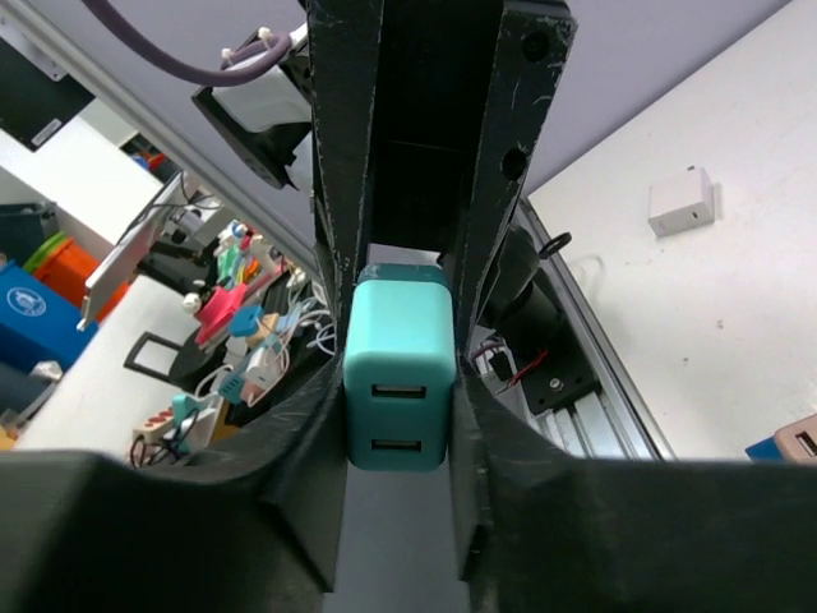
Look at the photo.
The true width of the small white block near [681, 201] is 0.075 metres.
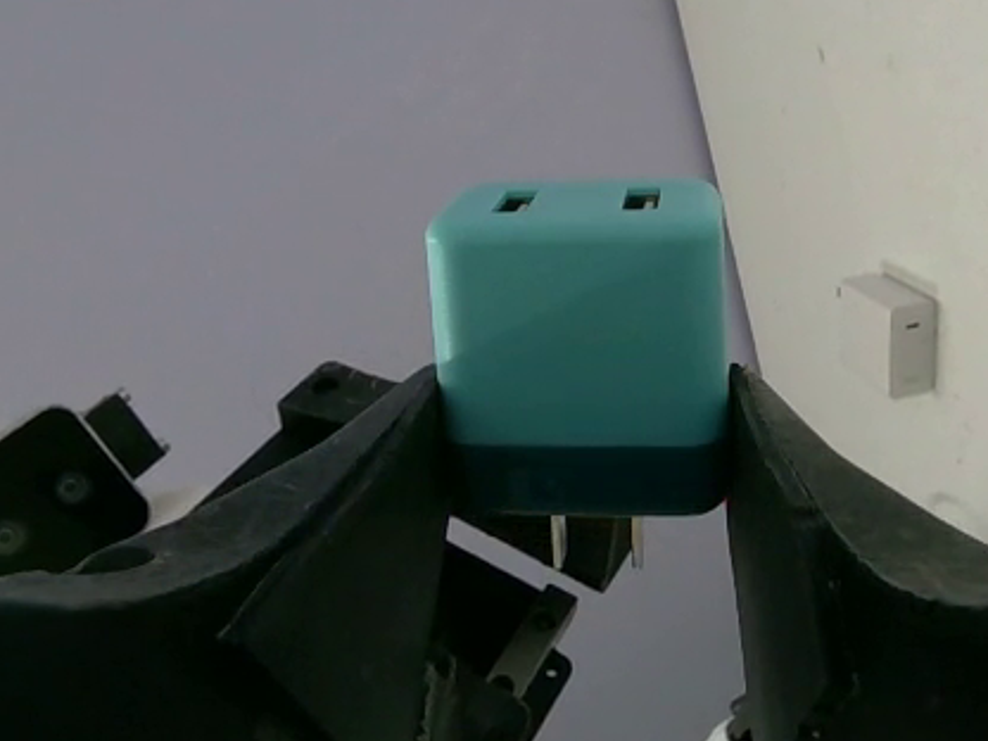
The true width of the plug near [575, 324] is 0.039 metres.
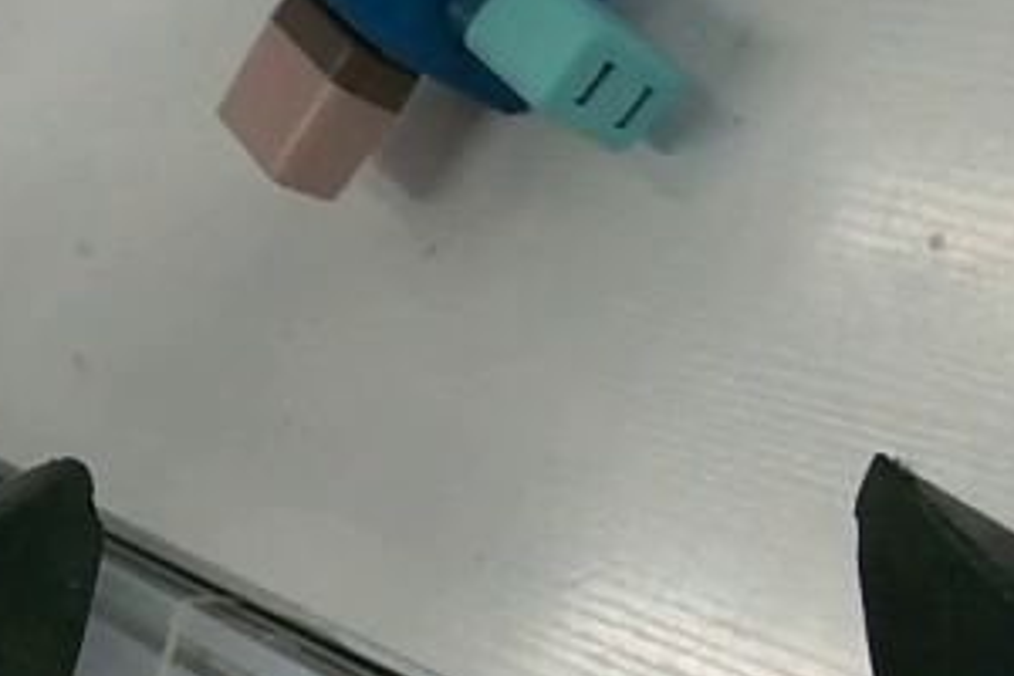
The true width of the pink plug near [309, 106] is 0.045 metres.
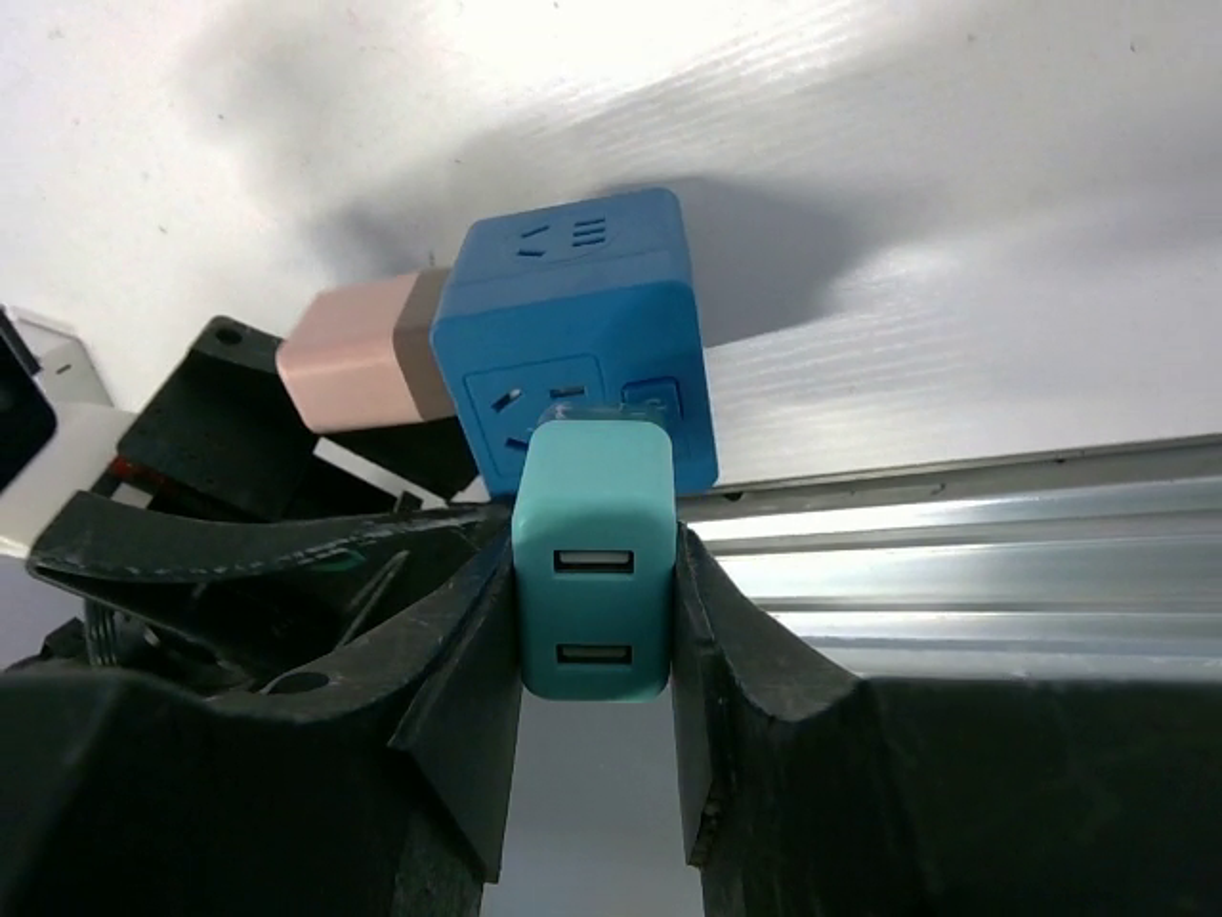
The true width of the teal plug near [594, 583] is 0.026 metres.
